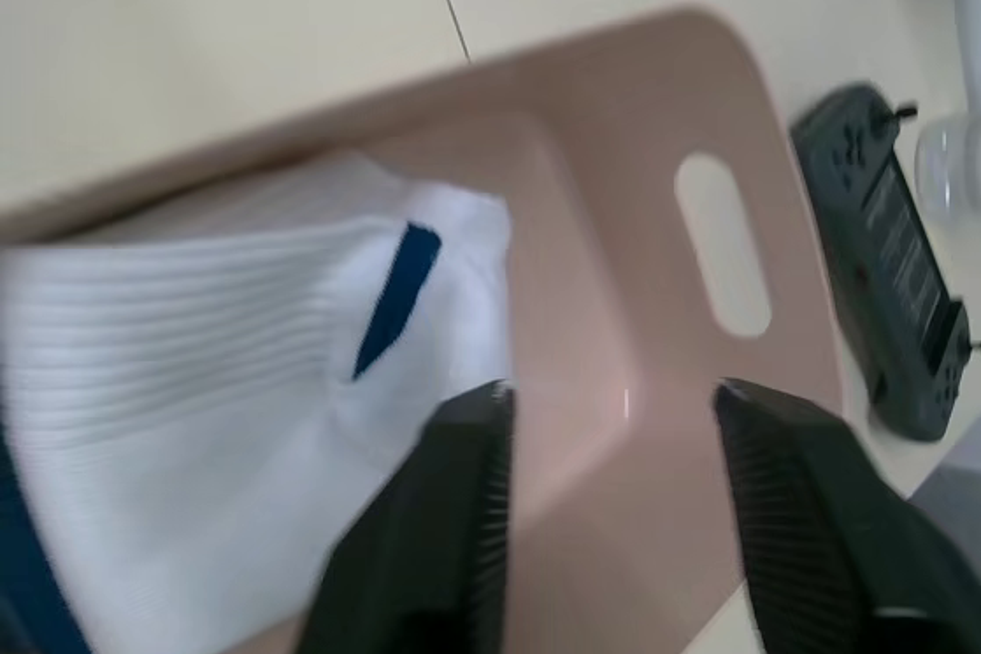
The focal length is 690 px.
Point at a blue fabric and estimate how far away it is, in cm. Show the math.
Position in the image: (418, 246)
Edges: (376, 358), (426, 231)
Apparent size = √((426 − 376)² + (358 − 231)²) = 136 px
Actual size ≈ 3.1 cm
Distance from the camera = focal length × actual size / apparent size = 690 × 3.1 / 136 = 15.7 cm
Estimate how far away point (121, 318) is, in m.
0.12
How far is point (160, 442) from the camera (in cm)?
12.8
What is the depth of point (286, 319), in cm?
14.0
